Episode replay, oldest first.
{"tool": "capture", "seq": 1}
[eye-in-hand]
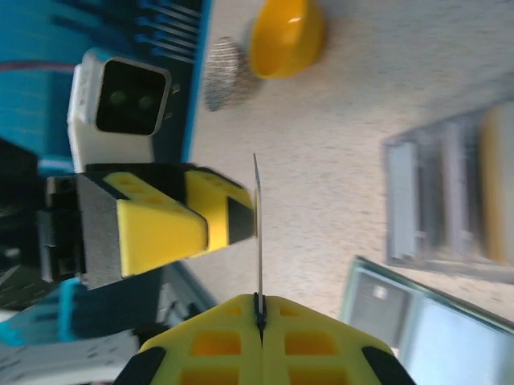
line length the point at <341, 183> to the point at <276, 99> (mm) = 187
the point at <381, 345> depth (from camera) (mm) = 63
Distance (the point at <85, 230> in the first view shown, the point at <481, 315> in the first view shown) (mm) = 271
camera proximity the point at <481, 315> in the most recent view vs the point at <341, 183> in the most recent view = point at <481, 315> in the most recent view
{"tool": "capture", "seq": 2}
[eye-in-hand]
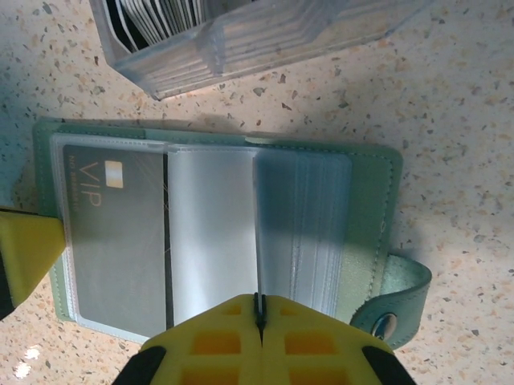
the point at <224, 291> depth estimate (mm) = 133
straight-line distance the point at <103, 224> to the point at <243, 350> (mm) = 109
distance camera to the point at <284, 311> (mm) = 80
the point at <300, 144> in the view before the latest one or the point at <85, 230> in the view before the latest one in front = point at <85, 230> in the view before the latest one
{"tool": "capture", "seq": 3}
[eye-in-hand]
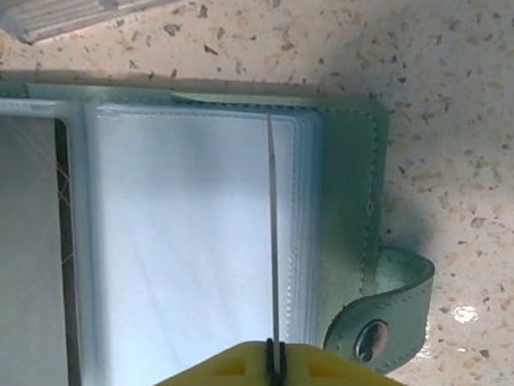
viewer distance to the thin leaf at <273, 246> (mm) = 147
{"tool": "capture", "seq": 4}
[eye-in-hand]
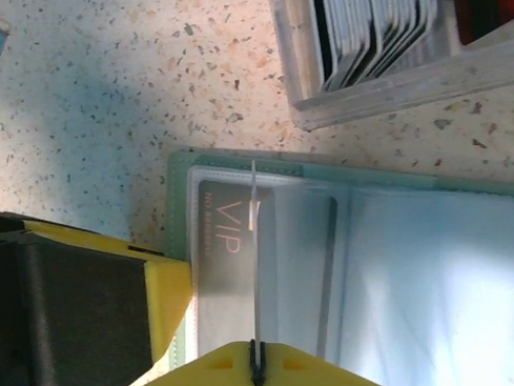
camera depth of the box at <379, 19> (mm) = 75
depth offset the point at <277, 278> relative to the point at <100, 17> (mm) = -25
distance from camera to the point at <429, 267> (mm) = 128
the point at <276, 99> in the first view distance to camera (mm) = 469
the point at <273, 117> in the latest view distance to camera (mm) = 149
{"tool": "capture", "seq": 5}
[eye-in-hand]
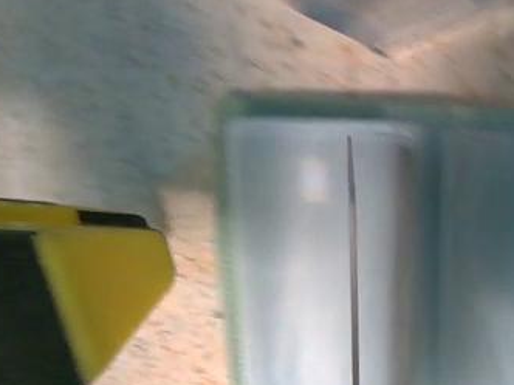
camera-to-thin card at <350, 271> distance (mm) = 154
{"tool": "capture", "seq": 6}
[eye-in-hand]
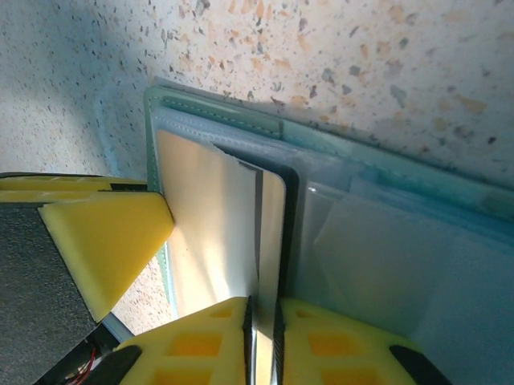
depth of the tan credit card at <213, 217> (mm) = 98
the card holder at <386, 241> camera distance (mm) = 63
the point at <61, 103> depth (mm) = 183
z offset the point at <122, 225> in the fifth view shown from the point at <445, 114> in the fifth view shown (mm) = 74
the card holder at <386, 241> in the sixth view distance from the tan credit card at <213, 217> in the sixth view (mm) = 53
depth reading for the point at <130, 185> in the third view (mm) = 149
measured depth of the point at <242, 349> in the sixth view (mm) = 67
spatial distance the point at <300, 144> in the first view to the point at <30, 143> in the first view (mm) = 591
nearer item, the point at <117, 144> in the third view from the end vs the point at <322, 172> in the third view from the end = point at <322, 172> in the third view from the end
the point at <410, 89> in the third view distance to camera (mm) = 133
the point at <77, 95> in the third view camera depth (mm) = 149
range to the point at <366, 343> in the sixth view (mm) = 65
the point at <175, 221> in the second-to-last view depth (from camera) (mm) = 215
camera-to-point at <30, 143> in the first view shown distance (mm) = 657
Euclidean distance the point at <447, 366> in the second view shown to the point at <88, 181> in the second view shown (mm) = 176
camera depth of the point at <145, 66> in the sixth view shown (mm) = 110
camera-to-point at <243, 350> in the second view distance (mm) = 63
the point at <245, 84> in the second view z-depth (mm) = 120
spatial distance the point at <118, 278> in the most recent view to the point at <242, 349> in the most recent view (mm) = 46
